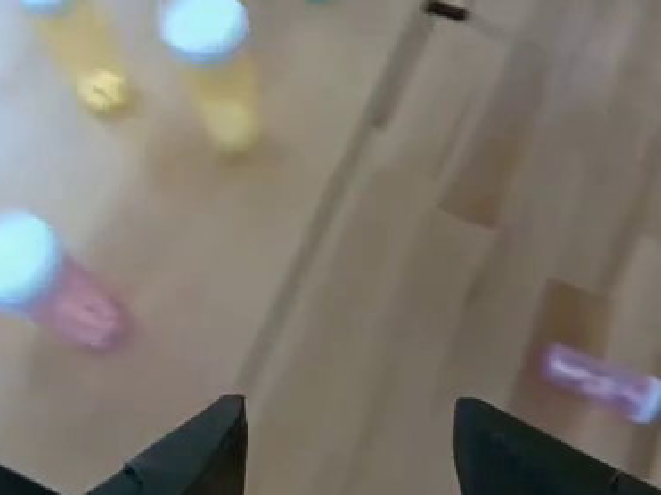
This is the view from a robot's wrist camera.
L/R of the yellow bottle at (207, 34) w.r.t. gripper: Left
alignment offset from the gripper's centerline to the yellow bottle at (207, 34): Left: 4 cm / up: 8 cm
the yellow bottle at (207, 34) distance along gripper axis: 10 cm
